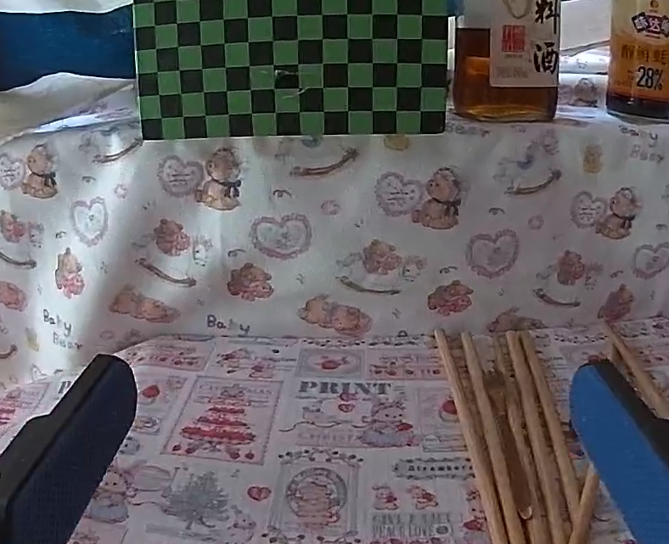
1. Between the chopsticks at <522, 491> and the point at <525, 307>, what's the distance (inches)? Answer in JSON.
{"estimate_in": 6.1}
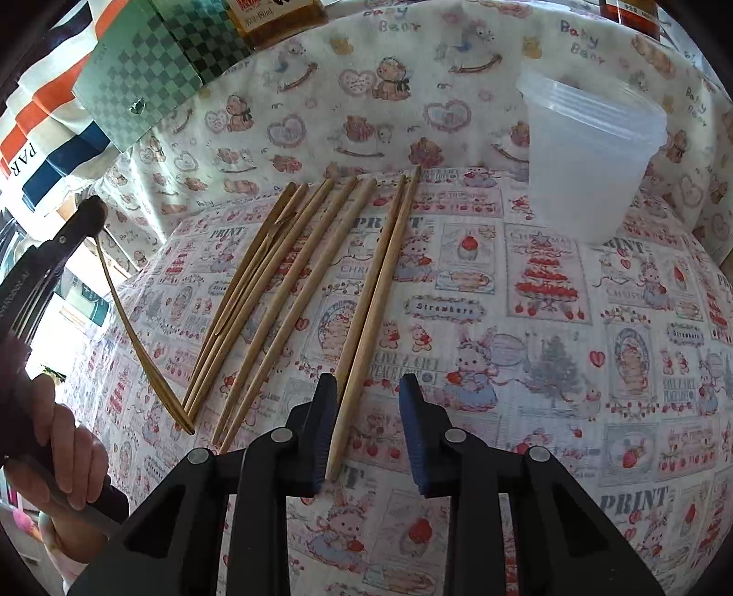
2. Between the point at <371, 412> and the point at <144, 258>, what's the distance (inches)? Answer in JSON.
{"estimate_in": 21.2}
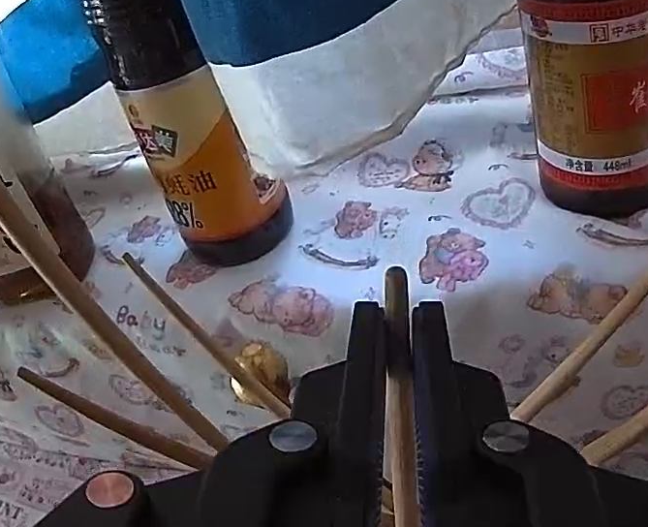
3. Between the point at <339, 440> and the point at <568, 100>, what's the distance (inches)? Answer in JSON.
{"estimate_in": 7.2}
